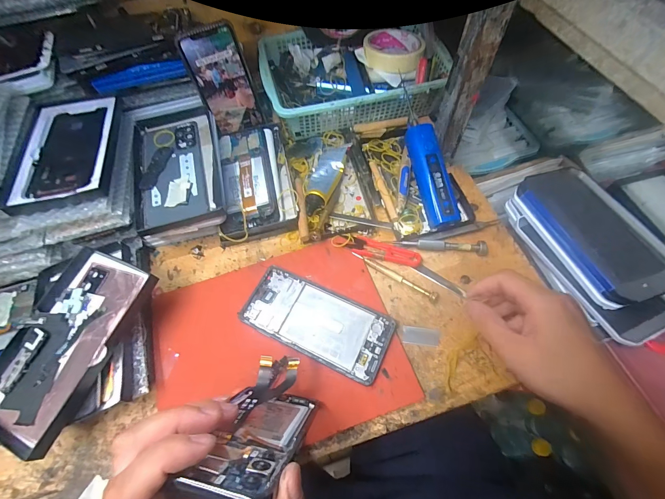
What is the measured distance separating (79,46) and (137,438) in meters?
0.45

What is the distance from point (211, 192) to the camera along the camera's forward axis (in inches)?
14.52

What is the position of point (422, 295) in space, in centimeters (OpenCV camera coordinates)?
(10.5, 5.3, 36.2)

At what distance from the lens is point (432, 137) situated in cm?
38.7

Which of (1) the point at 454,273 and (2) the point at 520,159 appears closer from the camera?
(1) the point at 454,273

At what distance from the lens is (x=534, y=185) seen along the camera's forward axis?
385mm

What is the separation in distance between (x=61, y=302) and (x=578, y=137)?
812 mm

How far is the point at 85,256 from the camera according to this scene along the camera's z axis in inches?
13.54

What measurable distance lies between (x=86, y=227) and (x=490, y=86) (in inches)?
24.97

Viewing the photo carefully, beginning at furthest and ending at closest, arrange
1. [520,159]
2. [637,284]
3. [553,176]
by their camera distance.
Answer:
[520,159]
[553,176]
[637,284]

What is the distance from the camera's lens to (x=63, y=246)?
358mm

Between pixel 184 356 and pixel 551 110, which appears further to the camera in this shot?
pixel 551 110

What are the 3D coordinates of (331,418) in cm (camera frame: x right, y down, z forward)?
(-0.1, 16.4, 30.3)

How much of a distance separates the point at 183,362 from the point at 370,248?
245mm

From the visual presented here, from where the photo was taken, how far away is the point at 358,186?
0.43 metres

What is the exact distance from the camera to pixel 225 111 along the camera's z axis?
0.45 m

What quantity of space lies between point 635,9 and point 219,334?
0.45 meters

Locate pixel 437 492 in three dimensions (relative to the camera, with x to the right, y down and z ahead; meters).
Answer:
(0.138, 0.317, 0.409)

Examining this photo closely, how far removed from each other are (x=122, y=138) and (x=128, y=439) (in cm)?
35.3

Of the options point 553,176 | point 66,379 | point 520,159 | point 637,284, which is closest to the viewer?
point 66,379

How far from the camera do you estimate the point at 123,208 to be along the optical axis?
0.35 meters

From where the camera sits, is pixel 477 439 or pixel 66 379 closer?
pixel 66 379

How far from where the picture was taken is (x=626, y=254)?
1.103 ft
